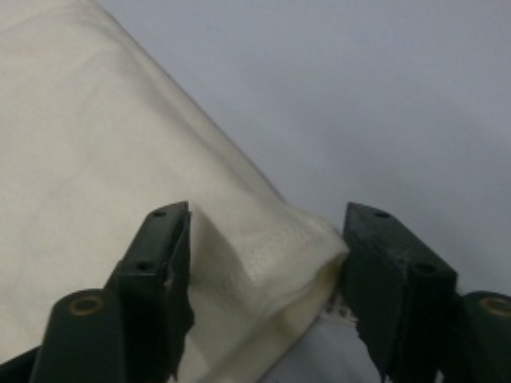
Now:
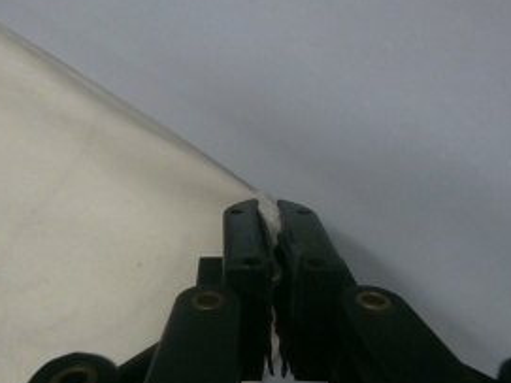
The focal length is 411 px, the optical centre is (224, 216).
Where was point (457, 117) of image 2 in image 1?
out of view
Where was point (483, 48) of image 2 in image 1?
out of view
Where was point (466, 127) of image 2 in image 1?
out of view
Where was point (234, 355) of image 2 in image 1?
on the gripper
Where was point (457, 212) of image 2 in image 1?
out of view
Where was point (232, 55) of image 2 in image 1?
out of view
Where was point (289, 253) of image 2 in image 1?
on the gripper
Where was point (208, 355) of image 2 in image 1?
on the gripper
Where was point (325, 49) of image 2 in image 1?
out of view
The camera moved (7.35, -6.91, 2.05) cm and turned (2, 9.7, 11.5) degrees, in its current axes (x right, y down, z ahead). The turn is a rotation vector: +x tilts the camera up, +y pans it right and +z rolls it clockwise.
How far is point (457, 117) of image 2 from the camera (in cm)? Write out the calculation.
In image 1: out of view, so can't triangulate
Estimated depth: about 13.6 cm
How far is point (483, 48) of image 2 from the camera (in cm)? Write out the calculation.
In image 1: out of view, so can't triangulate
Estimated depth: about 14.7 cm
